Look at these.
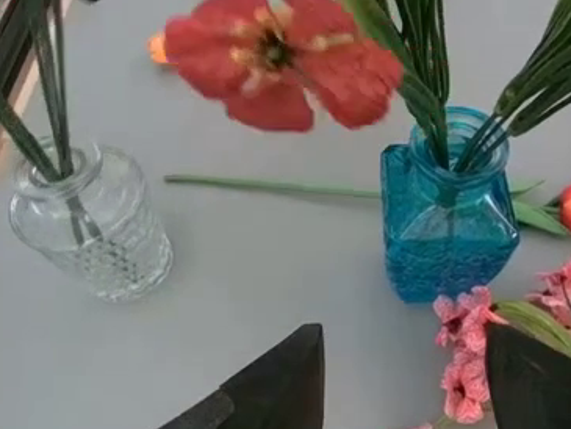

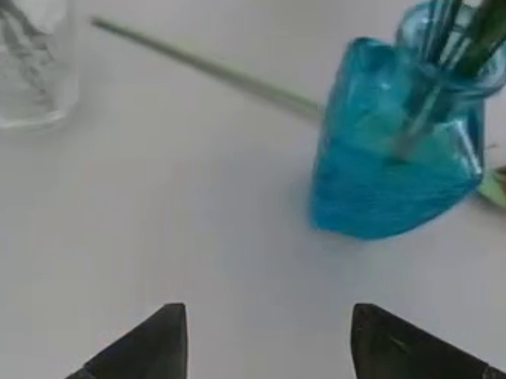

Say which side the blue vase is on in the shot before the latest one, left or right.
right
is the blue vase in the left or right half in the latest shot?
right
